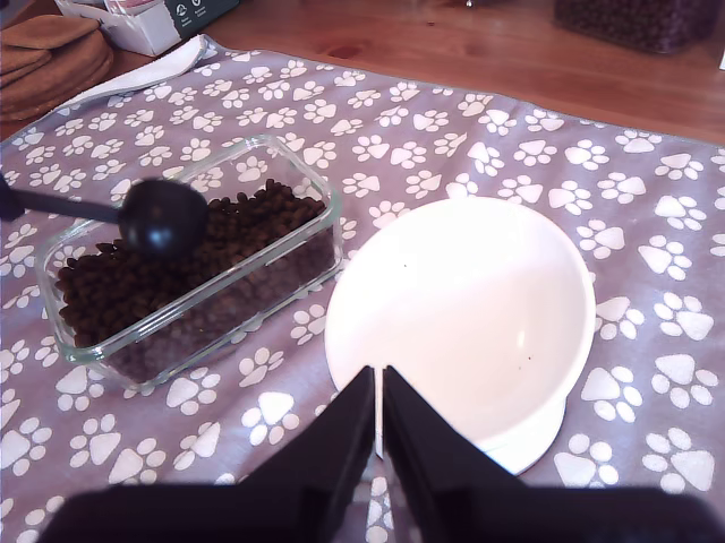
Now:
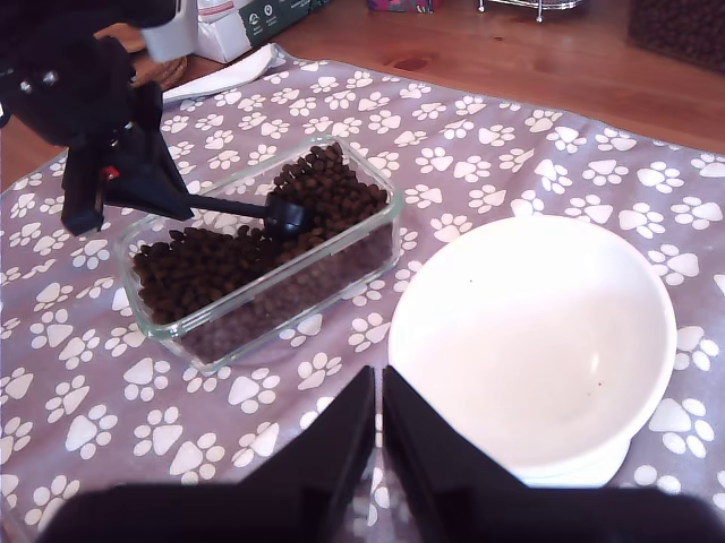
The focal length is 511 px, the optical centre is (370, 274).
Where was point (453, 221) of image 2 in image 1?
[391, 208]
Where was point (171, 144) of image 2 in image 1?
[99, 142]
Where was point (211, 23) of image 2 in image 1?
[135, 15]
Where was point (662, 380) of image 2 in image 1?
[582, 350]
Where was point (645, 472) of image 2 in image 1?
[578, 440]
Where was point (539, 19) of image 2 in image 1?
[469, 4]
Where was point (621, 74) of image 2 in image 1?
[548, 55]
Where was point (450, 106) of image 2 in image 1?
[384, 93]
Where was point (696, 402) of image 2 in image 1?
[624, 369]
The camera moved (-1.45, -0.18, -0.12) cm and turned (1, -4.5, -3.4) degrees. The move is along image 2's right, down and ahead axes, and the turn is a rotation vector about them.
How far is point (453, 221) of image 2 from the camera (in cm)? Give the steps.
Same point in image 1: (391, 208)
Lens distortion: small
Corrected for the turn = (391, 208) rotated by (-1, 4.5, 3.4) degrees = (435, 219)
Parallax in x = 435 - 453 = -18 px
Pixels from centre = 435 - 370 = 65 px
Depth = (focal length * move right - pixels from centre * move ahead) / parallax = (511 * (-1.45) - 65 * (-0.12)) / (-18) = (-740.95 - (-7.8)) / (-18) = -733.15 / (-18) = 40.7 cm
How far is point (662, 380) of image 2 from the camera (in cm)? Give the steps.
Same point in image 1: (582, 350)
Lens distortion: small
Corrected for the turn = (582, 350) rotated by (-1, 4.5, 3.4) degrees = (626, 376)
Parallax in x = 626 - 662 = -36 px
Pixels from centre = 626 - 370 = 256 px
Depth = (focal length * move right - pixels from centre * move ahead) / parallax = (511 * (-1.45) - 256 * (-0.12)) / (-36) = (-740.95 - (-30.72)) / (-36) = -710.23 / (-36) = 19.7 cm
